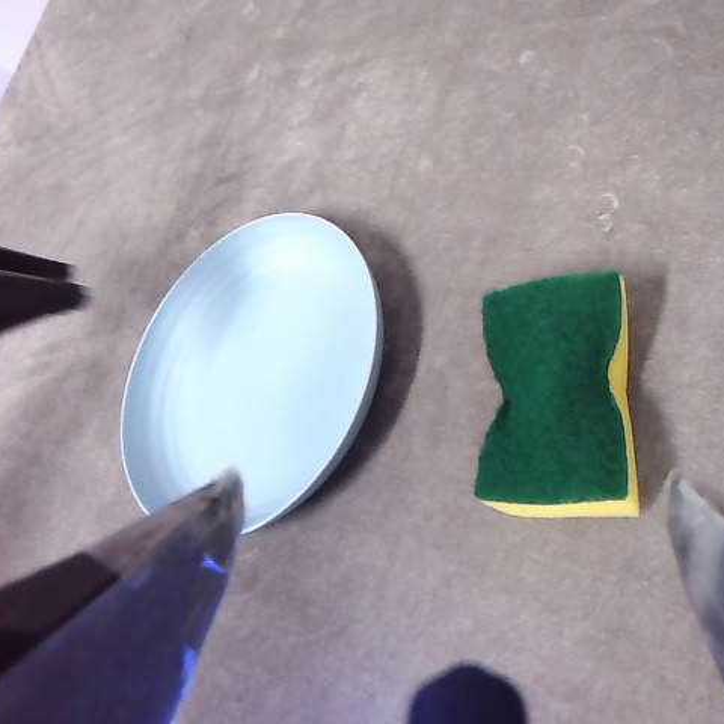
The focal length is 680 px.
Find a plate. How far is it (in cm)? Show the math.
Pixel: (252, 377)
Opposite edges: (229, 468), (293, 212)
Apparent size = √((293 − 229)² + (468 − 212)²) = 264 px
Physical size ≈ 16.0 cm
Depth = focal length × physical size / apparent size = 680 × 16.0 / 264 = 41.2 cm
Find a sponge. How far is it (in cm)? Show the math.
Pixel: (557, 459)
Opposite edges: (543, 279), (558, 517)
Apparent size = √((558 − 543)² + (517 − 279)²) = 238 px
Physical size ≈ 10.2 cm
Depth = focal length × physical size / apparent size = 680 × 10.2 / 238 = 29.1 cm
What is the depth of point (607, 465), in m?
0.267
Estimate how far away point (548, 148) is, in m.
0.371
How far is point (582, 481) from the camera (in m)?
0.268
